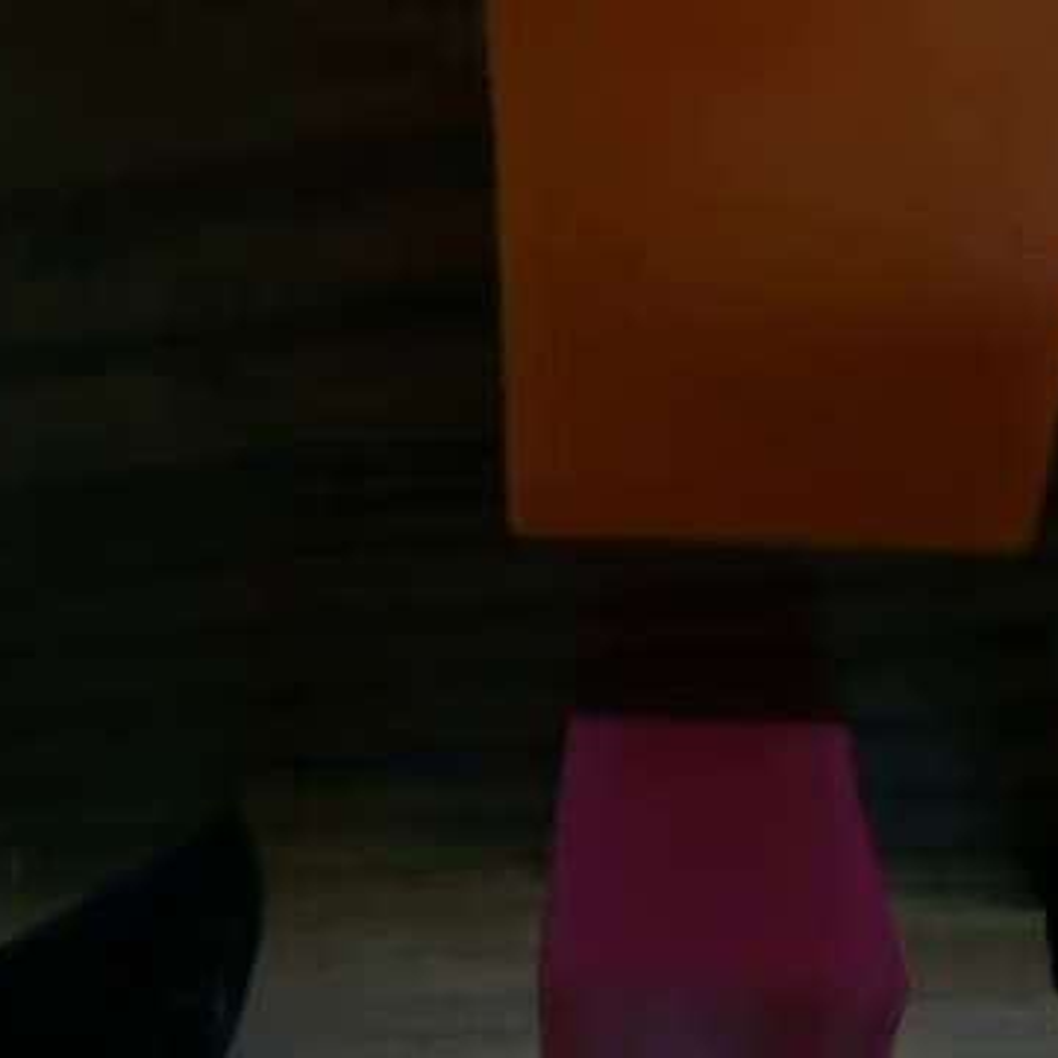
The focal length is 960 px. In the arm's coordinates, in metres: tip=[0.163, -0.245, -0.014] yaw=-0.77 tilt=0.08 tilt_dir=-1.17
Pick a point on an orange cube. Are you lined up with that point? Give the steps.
Orange cube: at (792, 265)
Where the gripper would land: (651, 879)
Gap right in the picture: about 0.007 m
Gap up in the picture: about 0.068 m
Picture right, in the arm's axes = (cos(yaw), sin(yaw)) = (cos(-0.77), sin(-0.77)) = (0.718, -0.696)
Picture up, in the arm's axes = (-sin(yaw), cos(yaw)) = (0.696, 0.718)
Move = gap right * picture right + gap up * picture up = 0.007 * (0.718, -0.696) + 0.068 * (0.696, 0.718) = (0.052, 0.044) m
Goal = tip + move = (0.163, -0.245) + (0.052, 0.044) = (0.215, -0.201) m
Distance to move = sqrt(0.052^2 + 0.044^2) = 0.068 m
Lined up (within 0.02 m)? 0.068 >= 0.02, so no
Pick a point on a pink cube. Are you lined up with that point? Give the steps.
Pink cube: at (715, 880)
Where the gripper would land: (651, 879)
Gap right in the picture: about 0.005 m
Gap up in the picture: about 0.022 m
Picture right, in the arm's axes = (cos(yaw), sin(yaw)) = (cos(-0.77), sin(-0.77)) = (0.718, -0.696)
Picture up, in the arm's axes = (-sin(yaw), cos(yaw)) = (0.696, 0.718)
Move = gap right * picture right + gap up * picture up = 0.005 * (0.718, -0.696) + 0.022 * (0.696, 0.718) = (0.019, 0.012) m
Goal = tip + move = (0.163, -0.245) + (0.019, 0.012) = (0.182, -0.233) m
Distance to move = sqrt(0.019^2 + 0.012^2) = 0.022 m
Lined up (within 0.02 m)? 0.022 >= 0.02, so no
